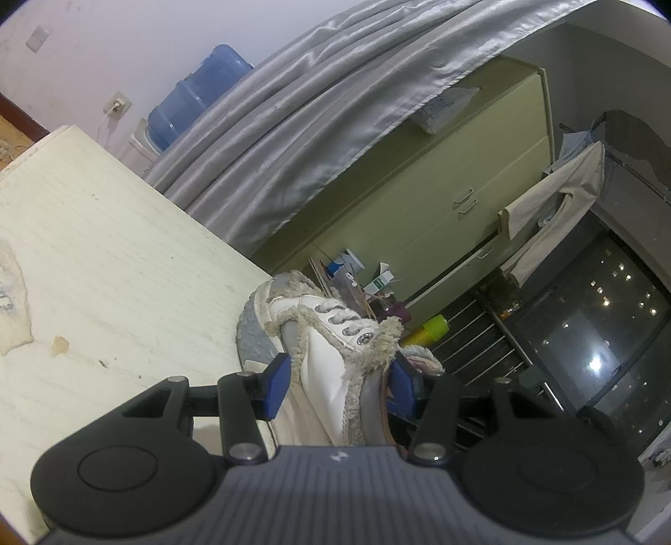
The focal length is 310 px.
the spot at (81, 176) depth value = 169 millimetres
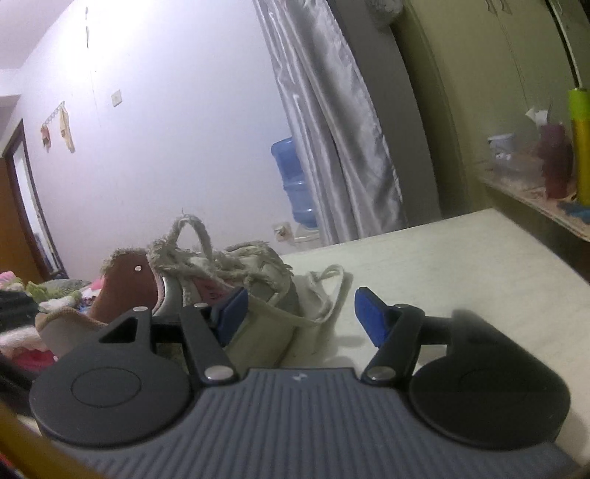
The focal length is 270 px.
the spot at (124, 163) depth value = 1430 millimetres
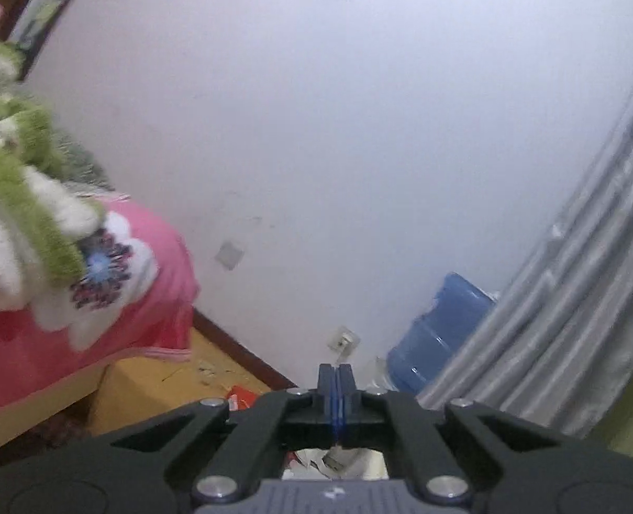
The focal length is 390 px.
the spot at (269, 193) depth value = 1363 millimetres
